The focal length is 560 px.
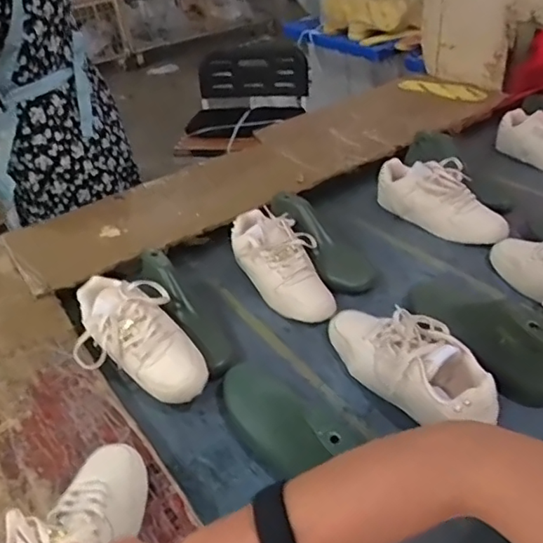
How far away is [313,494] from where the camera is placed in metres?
0.37

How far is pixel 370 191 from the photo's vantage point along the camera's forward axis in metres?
1.27

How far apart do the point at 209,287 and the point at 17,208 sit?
55.8 centimetres

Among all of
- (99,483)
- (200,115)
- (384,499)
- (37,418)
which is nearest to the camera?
(384,499)

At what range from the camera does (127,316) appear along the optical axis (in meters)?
0.81

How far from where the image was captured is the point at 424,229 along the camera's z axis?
1.12 metres

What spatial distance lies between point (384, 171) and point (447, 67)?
87.7 centimetres

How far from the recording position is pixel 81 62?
127.5 centimetres

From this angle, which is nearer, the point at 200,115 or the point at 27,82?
the point at 27,82

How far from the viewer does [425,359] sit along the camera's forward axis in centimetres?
70.8

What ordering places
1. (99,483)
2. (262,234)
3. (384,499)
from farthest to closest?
(262,234) → (99,483) → (384,499)

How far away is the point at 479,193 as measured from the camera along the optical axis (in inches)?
44.76

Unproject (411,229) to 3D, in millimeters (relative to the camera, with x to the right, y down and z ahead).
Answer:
(284, -85, 1131)

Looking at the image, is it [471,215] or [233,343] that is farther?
[471,215]

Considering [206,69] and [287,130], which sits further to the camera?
[206,69]

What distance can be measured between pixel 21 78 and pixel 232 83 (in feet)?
3.98

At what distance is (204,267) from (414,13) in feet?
5.87

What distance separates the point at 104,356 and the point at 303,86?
1760mm

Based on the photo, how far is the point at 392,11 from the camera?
2.27m

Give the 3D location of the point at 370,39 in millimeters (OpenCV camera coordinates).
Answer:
(405, -945, 2270)

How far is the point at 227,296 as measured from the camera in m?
1.00

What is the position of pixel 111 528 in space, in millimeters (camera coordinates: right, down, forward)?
(-156, 252, 546)

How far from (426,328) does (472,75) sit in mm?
1359
